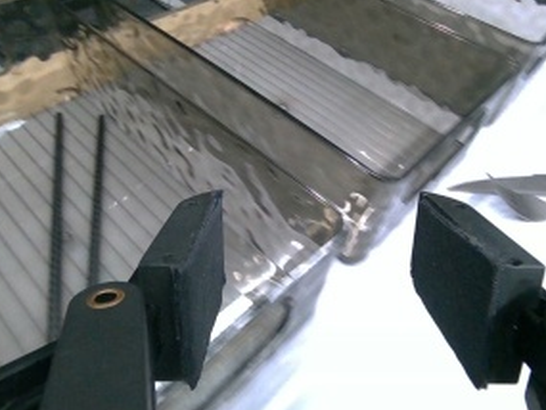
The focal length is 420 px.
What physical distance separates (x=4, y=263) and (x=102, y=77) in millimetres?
128

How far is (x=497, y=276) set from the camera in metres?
0.068

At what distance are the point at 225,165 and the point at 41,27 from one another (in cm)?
17.4

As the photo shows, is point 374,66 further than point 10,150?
Yes

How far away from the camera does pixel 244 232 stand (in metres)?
0.244

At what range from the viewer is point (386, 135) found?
0.317m

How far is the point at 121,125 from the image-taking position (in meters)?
0.294

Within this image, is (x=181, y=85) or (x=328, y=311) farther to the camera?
(x=181, y=85)

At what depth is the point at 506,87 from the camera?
250mm

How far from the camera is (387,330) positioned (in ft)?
0.730

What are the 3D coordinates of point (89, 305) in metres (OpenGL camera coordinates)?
(-0.029, -0.016, -0.066)

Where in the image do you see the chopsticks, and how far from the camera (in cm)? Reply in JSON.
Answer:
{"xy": [56, 213], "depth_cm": 24.9}

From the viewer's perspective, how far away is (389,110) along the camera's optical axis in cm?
33.5

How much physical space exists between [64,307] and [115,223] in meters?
0.055

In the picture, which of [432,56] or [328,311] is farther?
[432,56]

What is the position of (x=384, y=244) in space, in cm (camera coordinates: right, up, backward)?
(6.9, -2.4, -25.7)

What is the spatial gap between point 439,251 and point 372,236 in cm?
13.9

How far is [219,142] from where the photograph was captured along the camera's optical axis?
8.28 inches
